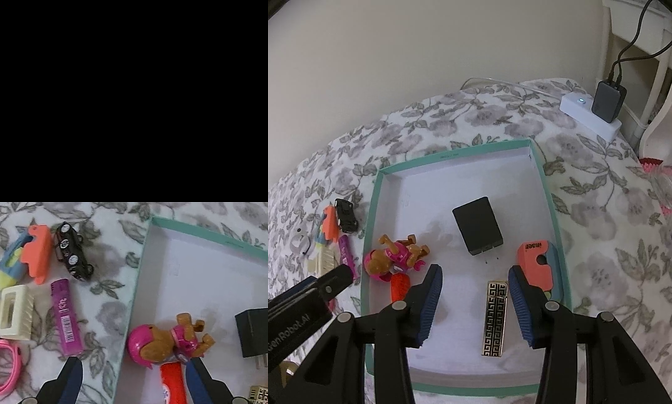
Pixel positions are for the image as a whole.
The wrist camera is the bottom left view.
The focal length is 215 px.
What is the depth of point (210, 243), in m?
0.257
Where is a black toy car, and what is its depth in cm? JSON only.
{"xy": [72, 256], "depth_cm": 20.7}
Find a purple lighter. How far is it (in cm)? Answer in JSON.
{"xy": [65, 322], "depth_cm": 20.6}
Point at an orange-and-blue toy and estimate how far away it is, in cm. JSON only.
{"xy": [29, 258], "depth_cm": 21.5}
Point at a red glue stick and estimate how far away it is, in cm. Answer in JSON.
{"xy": [174, 394], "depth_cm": 17.6}
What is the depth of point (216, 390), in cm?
8.4
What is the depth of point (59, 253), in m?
0.219
